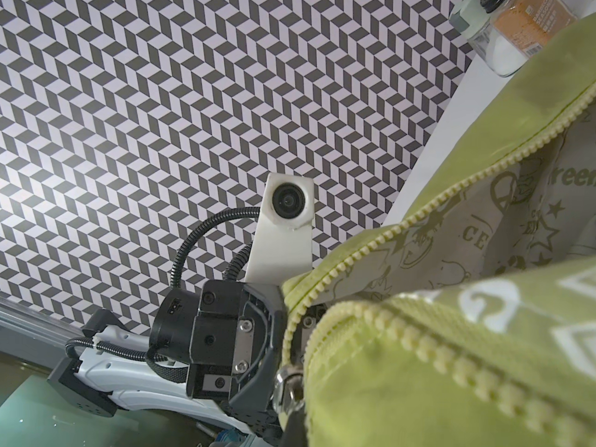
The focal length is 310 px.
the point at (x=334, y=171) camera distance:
64.3 centimetres
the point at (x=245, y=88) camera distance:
58.3 centimetres
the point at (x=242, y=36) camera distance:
56.6 centimetres
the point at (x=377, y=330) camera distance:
6.1 centimetres
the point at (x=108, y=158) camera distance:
56.8 centimetres
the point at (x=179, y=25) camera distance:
54.7 centimetres
